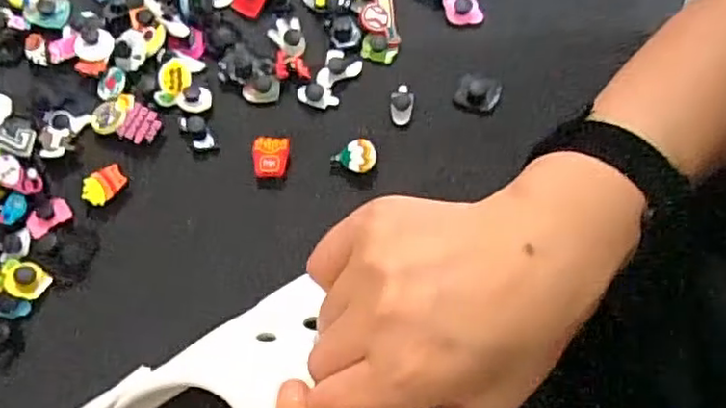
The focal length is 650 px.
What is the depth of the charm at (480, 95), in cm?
41.3
